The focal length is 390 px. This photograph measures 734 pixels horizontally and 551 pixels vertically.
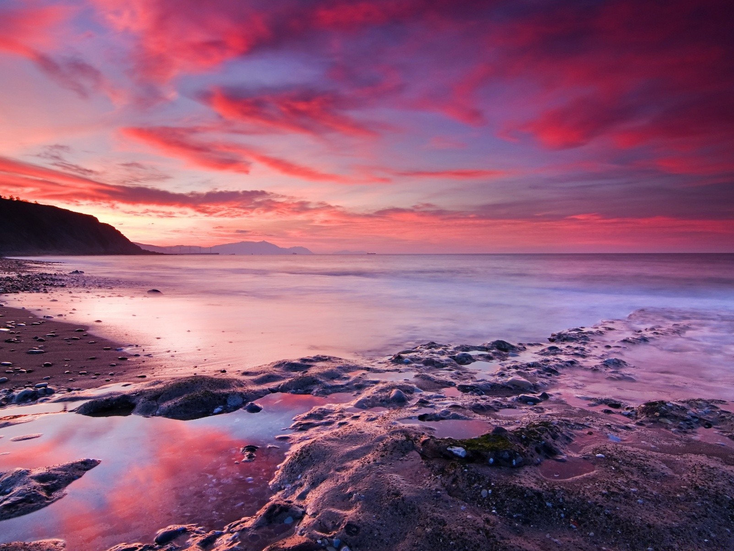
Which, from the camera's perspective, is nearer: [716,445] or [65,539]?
[65,539]

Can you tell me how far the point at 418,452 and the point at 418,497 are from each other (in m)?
0.62

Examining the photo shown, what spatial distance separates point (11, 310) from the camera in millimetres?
10488

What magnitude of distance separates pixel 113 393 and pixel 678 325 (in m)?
14.1

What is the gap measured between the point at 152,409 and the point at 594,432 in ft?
16.0

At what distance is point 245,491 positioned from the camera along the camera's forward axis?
2.99 metres

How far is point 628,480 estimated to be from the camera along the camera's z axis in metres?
3.12

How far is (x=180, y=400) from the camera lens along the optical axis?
4557mm

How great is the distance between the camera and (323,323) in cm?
1124

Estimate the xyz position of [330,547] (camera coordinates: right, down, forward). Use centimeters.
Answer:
(-23, 169, 240)

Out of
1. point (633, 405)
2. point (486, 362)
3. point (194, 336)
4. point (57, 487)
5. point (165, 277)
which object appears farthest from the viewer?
point (165, 277)

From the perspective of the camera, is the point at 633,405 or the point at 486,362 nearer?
the point at 633,405

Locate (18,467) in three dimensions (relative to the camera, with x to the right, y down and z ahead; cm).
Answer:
(-291, 160, 317)

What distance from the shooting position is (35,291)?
15.5m

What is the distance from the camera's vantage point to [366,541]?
8.02 ft

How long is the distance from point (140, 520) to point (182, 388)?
2309 millimetres

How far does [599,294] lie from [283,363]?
69.9 ft

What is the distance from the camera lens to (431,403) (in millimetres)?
4727

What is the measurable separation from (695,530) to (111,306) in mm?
14971

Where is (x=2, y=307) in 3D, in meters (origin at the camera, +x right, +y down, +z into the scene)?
(-10.37, 0.92, 10.81)

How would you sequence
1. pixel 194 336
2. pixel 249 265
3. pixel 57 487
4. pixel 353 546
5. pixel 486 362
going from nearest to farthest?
pixel 353 546 → pixel 57 487 → pixel 486 362 → pixel 194 336 → pixel 249 265

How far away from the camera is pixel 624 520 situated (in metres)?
2.64

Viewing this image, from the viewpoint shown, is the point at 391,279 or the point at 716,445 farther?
the point at 391,279
